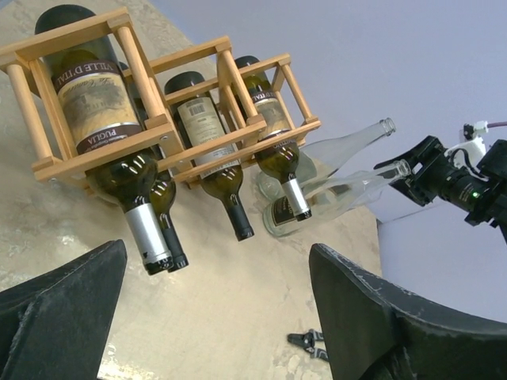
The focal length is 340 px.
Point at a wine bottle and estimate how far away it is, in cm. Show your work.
Pixel: (342, 194)
Opposite edges: (265, 224), (410, 169)
Apparent size = √((410 - 265)² + (224 - 169)²) = 155 px
Real size ≈ 29.8 cm
Distance from the camera = focal length × real size / apparent size = 340 × 29.8 / 155 = 65.4 cm
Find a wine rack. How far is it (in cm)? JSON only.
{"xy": [18, 61], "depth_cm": 30.8}
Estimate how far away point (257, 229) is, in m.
0.717
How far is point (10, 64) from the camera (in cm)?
30.7
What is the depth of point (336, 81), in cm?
84.0
